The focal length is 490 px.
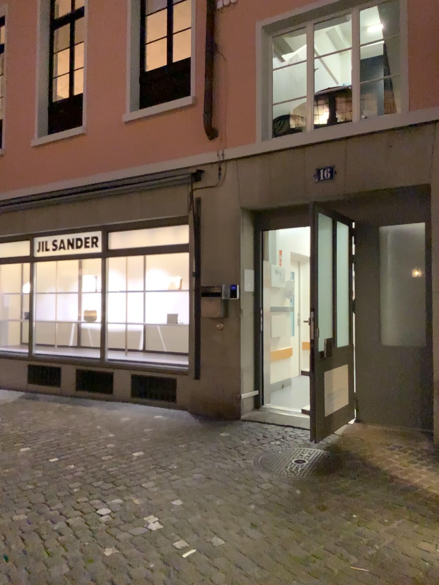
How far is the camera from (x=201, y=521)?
9.83ft

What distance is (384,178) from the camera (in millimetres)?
4695

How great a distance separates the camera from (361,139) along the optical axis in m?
4.87

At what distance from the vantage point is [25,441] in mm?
4711

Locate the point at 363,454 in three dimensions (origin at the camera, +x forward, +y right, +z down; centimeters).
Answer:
(416, 124, 144)

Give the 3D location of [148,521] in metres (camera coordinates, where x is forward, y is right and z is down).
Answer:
(3.00, -0.43, 1.45)

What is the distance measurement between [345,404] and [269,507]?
1.93 m

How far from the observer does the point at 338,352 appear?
458 cm

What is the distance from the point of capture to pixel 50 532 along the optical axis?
114 inches

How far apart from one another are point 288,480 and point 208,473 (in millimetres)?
619

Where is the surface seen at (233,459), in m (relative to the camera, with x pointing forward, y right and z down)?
(4.09, 0.12, 1.45)

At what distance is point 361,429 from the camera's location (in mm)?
4938

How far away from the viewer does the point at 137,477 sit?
3.71m

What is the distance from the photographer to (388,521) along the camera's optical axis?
293cm

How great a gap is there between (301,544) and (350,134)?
12.4 feet
